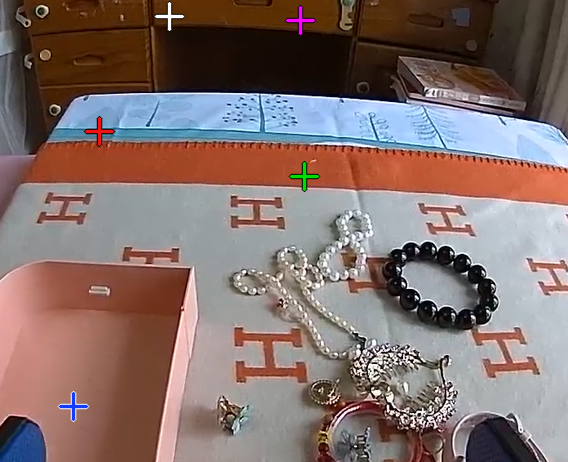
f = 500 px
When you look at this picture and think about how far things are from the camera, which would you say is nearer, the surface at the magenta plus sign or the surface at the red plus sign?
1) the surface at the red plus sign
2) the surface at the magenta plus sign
1

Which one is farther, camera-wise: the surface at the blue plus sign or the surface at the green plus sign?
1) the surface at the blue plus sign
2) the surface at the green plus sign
2

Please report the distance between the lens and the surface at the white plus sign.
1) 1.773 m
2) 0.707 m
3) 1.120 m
3

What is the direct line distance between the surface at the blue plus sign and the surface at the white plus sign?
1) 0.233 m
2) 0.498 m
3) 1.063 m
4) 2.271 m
3

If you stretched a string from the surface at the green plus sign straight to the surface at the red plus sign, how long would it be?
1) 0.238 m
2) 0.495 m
1

